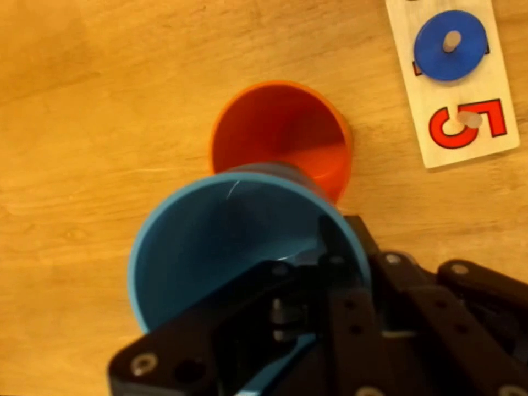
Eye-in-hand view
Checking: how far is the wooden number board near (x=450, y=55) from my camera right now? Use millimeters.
227
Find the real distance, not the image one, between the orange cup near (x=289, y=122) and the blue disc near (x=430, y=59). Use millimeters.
96
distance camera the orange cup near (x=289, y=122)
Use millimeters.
279
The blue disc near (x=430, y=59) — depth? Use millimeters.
231
